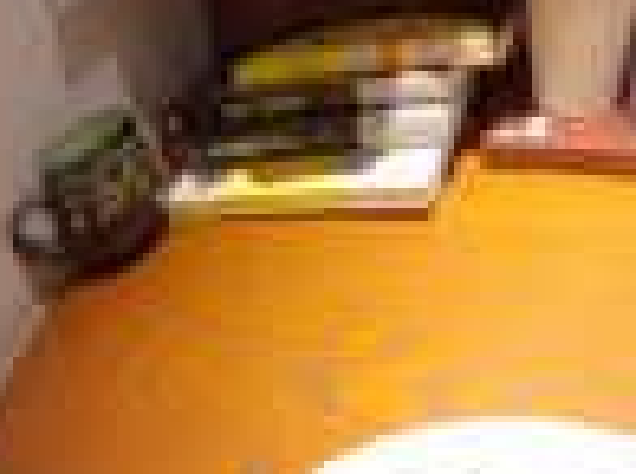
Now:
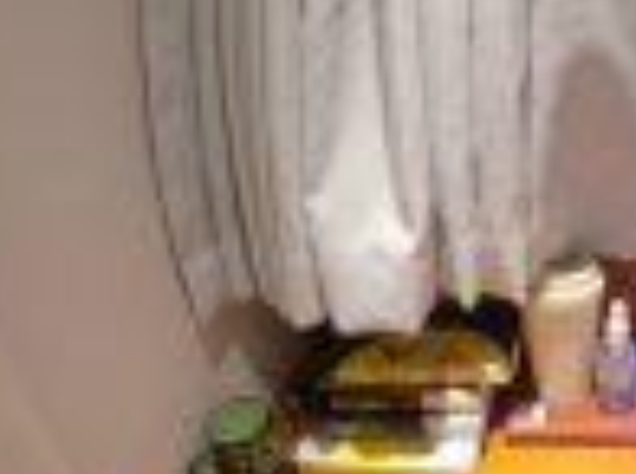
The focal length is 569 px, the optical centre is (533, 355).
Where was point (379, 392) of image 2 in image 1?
[295, 89]
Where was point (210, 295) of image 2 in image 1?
out of view
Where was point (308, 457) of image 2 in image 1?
[183, 196]
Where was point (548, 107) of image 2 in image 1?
out of view
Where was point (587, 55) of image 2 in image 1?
out of view
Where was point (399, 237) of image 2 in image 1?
out of view
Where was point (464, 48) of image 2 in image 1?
out of view
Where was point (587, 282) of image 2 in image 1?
out of view
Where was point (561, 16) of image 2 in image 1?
out of view
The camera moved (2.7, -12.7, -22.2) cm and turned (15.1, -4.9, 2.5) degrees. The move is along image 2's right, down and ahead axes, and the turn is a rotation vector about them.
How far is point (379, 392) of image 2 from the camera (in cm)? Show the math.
In image 1: (295, 89)
Lens distortion: too large to triangulate
Estimated depth ≈ 62.1 cm
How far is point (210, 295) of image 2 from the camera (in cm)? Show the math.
In image 1: out of view, so can't triangulate
Estimated depth ≈ 53.7 cm
